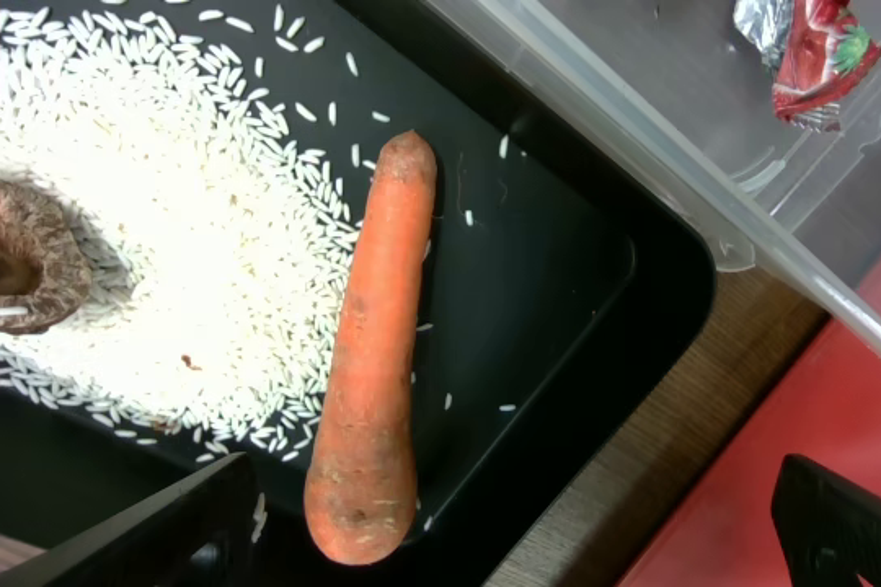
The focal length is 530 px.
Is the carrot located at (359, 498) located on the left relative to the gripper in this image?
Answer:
yes
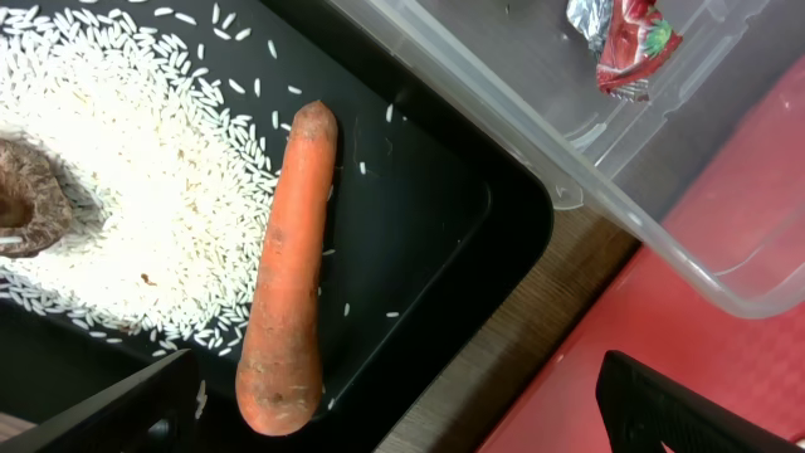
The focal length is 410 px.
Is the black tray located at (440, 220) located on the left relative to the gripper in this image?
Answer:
no
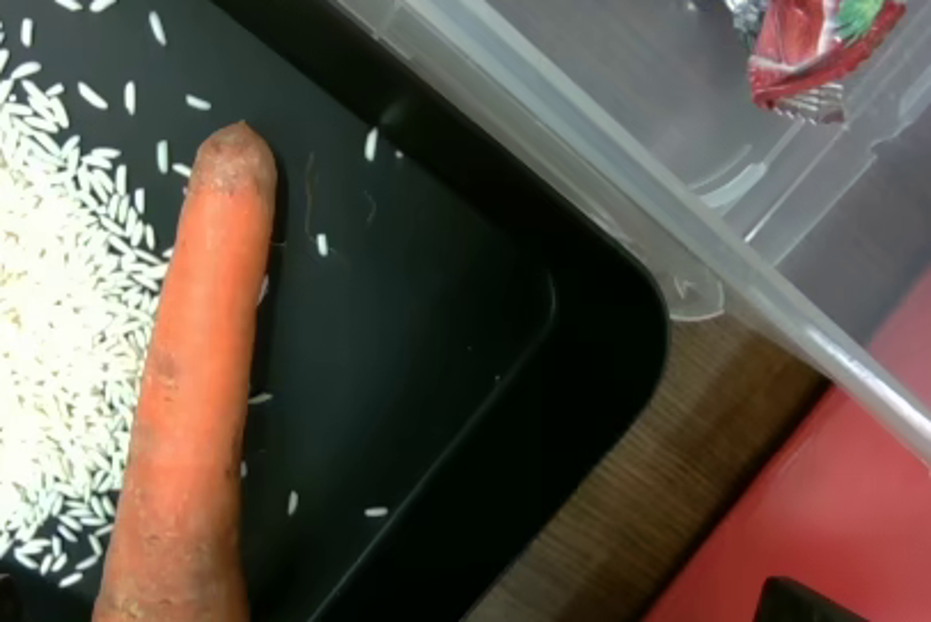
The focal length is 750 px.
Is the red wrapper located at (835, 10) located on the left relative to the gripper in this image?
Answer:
no
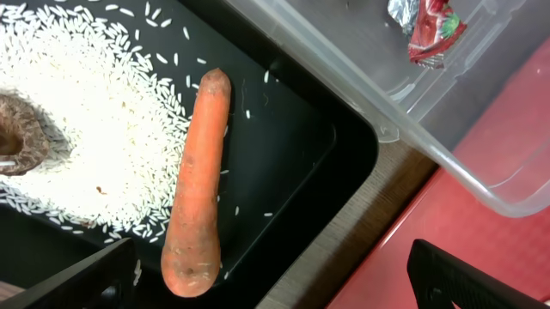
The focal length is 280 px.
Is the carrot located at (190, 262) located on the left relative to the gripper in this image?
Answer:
yes
